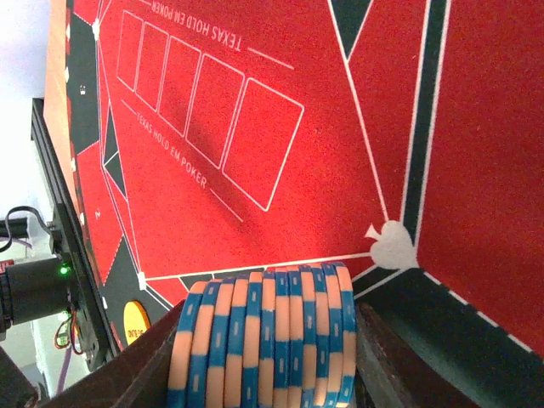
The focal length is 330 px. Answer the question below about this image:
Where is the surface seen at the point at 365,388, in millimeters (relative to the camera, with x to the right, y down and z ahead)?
(23, 46, 81)

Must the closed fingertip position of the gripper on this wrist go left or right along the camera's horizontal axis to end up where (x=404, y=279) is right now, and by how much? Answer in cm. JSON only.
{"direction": "right", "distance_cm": 3.7}

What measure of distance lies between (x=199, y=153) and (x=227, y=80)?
0.041 m

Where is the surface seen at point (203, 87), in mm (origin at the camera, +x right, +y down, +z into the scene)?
(-34, -57, 164)

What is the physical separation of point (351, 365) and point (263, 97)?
101mm

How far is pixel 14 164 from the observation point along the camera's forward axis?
571mm

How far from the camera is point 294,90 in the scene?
121 millimetres

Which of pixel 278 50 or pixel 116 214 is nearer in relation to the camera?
pixel 278 50

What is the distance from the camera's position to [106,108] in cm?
26.9

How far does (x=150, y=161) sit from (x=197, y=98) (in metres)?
0.068

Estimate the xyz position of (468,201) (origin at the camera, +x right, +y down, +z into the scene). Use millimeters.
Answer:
(49, 0, 83)

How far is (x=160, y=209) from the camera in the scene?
0.212 m

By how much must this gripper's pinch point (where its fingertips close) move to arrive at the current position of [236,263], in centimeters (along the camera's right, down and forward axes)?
(-1.8, -0.4, 6.2)

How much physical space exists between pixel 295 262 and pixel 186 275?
0.298 feet

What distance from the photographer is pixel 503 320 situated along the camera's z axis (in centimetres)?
8.0

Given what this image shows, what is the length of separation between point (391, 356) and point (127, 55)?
9.60 inches

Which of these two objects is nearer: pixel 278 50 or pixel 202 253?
pixel 278 50

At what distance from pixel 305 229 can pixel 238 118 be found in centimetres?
5.9

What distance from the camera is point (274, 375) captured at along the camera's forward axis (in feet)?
0.224

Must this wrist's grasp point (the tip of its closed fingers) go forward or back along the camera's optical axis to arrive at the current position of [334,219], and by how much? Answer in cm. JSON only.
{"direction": "forward", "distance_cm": 1.8}

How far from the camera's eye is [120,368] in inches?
2.23

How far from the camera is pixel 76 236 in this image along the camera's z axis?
387 mm

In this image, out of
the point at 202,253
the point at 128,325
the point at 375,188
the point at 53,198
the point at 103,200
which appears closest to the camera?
the point at 375,188

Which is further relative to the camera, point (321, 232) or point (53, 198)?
point (53, 198)

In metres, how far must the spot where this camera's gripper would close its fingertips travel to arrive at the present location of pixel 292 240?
0.038

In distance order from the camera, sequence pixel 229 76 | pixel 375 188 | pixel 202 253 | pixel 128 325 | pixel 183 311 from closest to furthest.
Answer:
pixel 183 311
pixel 375 188
pixel 229 76
pixel 202 253
pixel 128 325

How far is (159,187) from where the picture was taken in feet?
0.690
